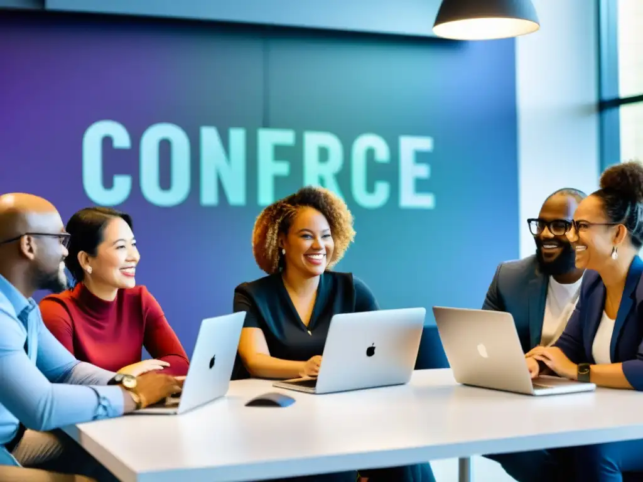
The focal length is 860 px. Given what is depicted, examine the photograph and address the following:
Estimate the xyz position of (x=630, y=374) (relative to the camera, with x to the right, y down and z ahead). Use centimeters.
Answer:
(98, 43, 272)

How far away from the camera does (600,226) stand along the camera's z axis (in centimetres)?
294

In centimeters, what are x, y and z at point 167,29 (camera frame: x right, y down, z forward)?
(-94, -130, 525)

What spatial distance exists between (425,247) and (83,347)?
3.19 meters

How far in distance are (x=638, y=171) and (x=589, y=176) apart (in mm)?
3492

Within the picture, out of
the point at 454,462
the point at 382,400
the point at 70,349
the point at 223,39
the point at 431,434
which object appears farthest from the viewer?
the point at 223,39

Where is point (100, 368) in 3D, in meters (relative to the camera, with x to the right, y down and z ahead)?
(-0.77, 0.45, 3.00)

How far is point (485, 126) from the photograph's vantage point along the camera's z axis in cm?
607

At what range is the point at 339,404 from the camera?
2.55 m

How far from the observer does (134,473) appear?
176 cm

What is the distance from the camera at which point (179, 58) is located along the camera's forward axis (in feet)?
17.4

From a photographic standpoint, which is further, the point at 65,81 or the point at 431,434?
the point at 65,81

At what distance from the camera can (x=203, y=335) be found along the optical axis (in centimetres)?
239

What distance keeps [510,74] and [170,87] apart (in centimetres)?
246

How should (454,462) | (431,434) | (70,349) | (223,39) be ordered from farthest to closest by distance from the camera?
(223,39) → (454,462) → (70,349) → (431,434)

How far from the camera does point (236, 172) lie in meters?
5.41

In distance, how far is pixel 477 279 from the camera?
604cm

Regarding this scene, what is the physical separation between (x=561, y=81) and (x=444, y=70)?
3.29 ft

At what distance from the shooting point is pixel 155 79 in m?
5.24

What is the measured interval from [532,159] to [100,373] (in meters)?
4.29

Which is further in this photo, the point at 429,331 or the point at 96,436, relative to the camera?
the point at 429,331

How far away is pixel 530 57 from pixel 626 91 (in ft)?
2.64

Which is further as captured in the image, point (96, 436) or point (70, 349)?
point (70, 349)
